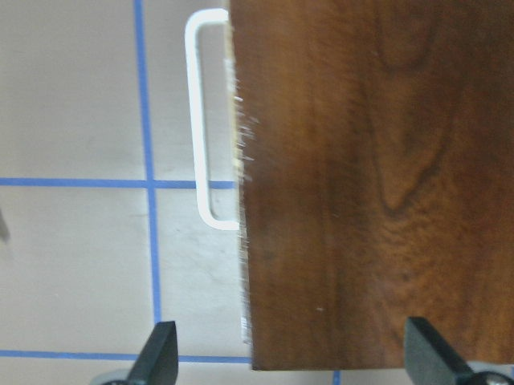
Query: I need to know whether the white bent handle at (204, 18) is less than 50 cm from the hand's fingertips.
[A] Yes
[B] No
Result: A
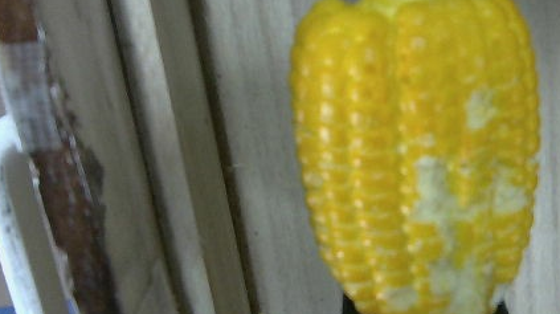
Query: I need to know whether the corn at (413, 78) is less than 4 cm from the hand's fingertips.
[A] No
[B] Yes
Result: A
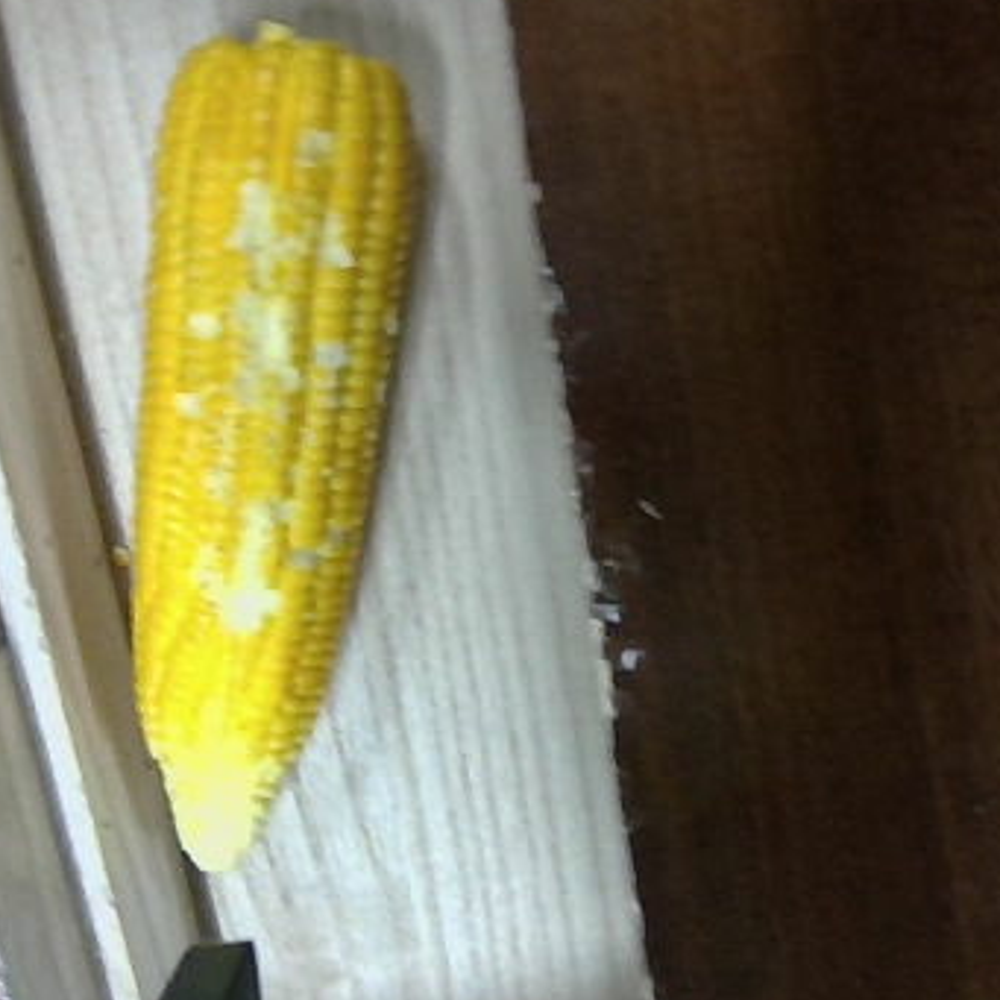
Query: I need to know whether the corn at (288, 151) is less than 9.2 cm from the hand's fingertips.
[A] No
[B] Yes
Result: A
